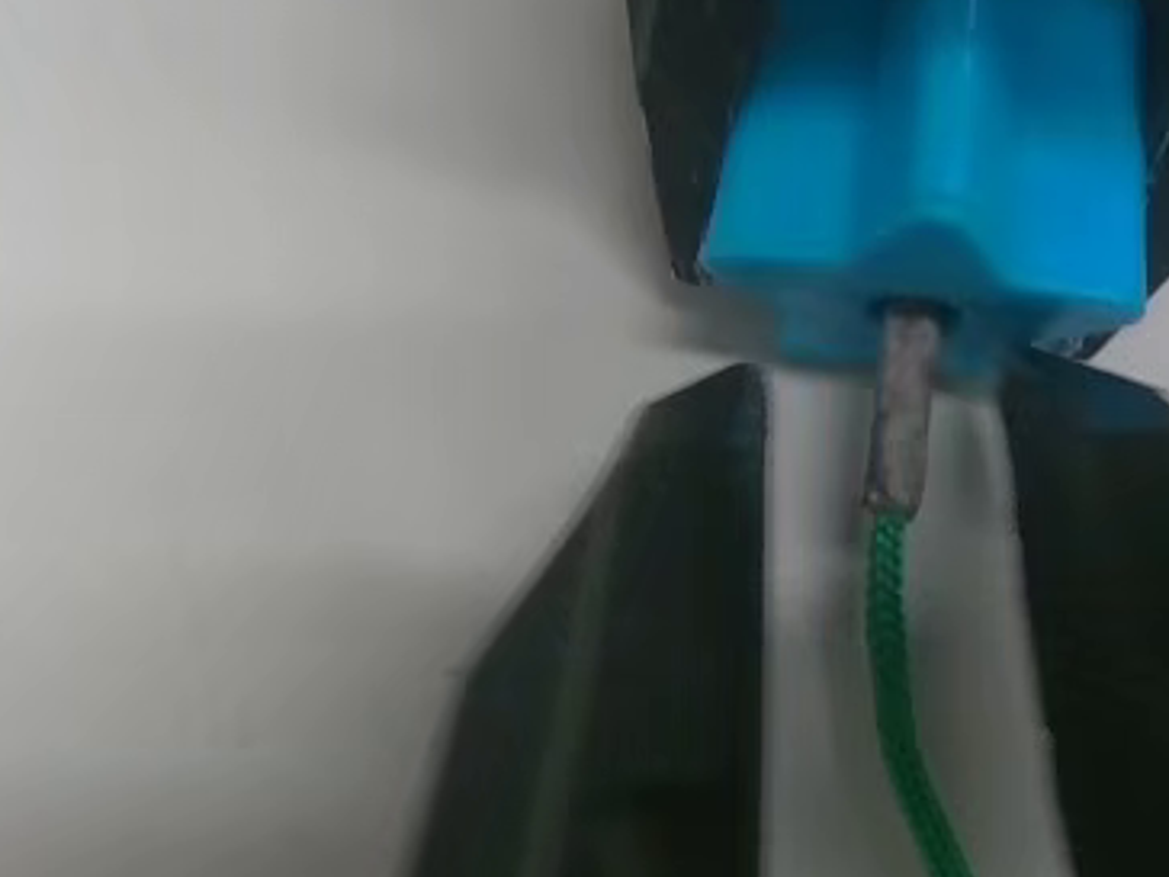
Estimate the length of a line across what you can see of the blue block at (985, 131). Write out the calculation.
Real size ≈ 3.0 cm
Opposite edges: (733, 131), (1138, 131)
Size in the image = 1138 - 733 = 405 px
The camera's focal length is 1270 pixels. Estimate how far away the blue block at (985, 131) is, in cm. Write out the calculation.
Depth = focal length * real size / size in the image = 1270 * 3.0 / 405 = 9.4 cm
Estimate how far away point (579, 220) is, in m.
0.114
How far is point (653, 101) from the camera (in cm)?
9.4
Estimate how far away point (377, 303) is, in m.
0.108
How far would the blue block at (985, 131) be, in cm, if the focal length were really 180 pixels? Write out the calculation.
Depth = focal length * real size / size in the image = 180 * 3.0 / 405 = 1.3 cm
